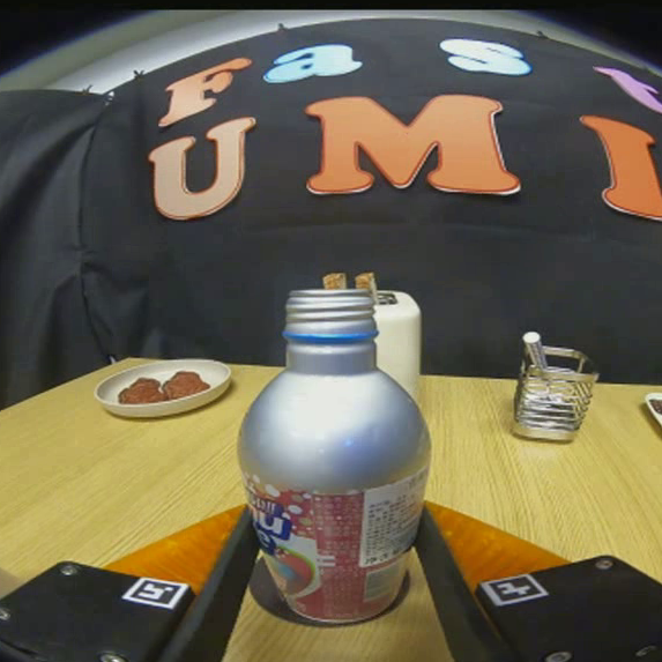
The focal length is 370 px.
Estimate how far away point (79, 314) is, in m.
0.807
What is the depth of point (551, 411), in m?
0.332
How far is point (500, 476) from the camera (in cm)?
29.5
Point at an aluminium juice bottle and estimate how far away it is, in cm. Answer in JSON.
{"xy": [333, 468], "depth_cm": 10.2}
